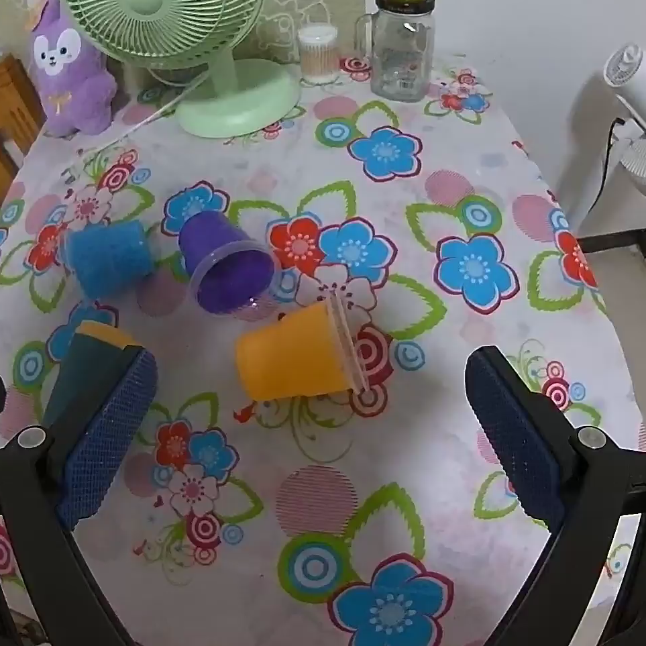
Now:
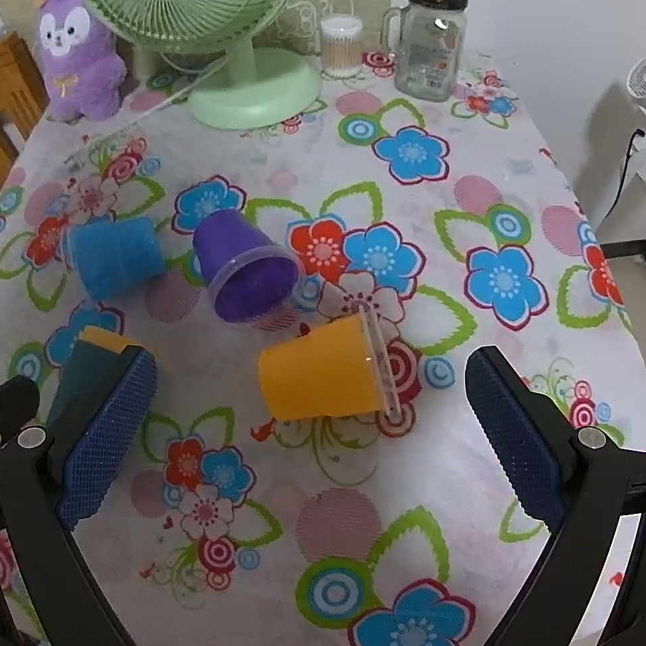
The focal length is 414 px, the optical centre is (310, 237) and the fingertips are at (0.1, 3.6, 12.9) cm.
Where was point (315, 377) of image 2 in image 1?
[286, 358]
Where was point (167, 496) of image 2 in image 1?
[157, 477]
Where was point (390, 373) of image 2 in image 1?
[356, 354]
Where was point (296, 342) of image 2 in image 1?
[272, 329]
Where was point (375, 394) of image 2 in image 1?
[340, 374]
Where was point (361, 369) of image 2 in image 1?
[327, 352]
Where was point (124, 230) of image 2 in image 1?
[116, 233]
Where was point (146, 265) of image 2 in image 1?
[137, 265]
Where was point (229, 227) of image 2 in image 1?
[211, 226]
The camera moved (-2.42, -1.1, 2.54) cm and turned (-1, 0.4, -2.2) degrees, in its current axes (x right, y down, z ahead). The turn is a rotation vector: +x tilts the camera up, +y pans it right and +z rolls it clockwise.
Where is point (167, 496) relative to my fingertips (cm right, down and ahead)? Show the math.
Same point in image 1: (157, 477)
Lens distortion: too large to triangulate
Estimated depth ≈ 24.4 cm
Right of the camera ≈ -10.4 cm
Down from the camera ≈ 18.8 cm
Offset = (right, down, depth) − fingertips = (-10.4, 18.8, 24.4) − (0.1, 3.6, 12.9) = (-10.5, 15.2, 11.5) cm
Between the fingers? no
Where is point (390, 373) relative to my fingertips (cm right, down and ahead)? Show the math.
Same point in image 1: (356, 354)
Lens distortion: too large to triangulate
Estimated depth ≈ 24.8 cm
Right of the camera ≈ 5.0 cm
Down from the camera ≈ 8.6 cm
Offset = (right, down, depth) − fingertips = (5.0, 8.6, 24.8) − (0.1, 3.6, 12.9) = (4.9, 5.0, 11.9) cm
Between the fingers? no
